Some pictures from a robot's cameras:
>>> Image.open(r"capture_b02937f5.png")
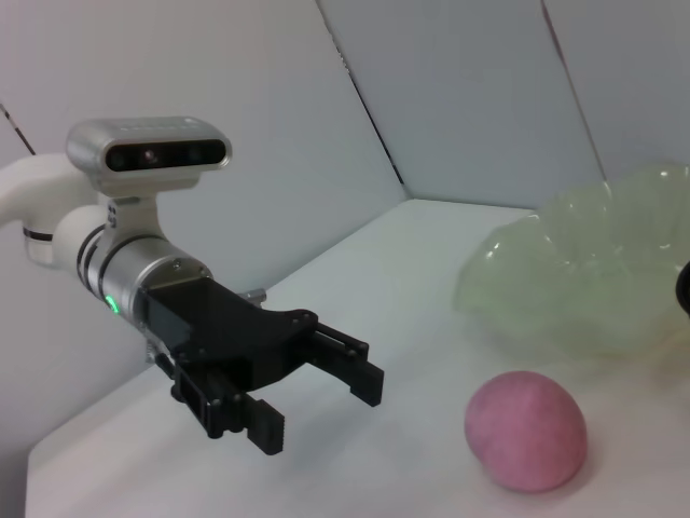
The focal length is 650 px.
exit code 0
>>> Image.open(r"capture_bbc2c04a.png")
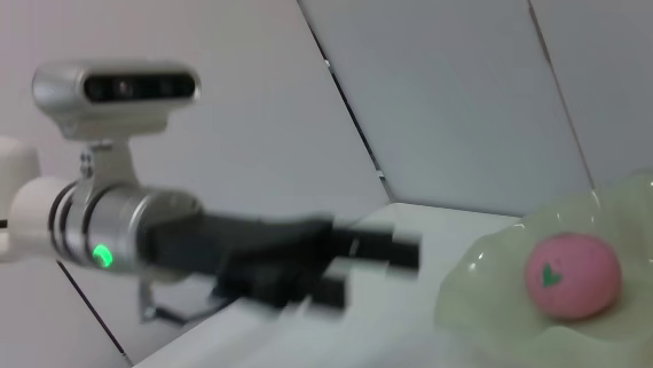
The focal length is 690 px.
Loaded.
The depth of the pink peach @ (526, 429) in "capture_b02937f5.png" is 35.7 cm.
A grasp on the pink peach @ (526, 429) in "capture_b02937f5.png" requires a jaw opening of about 6.5 cm.
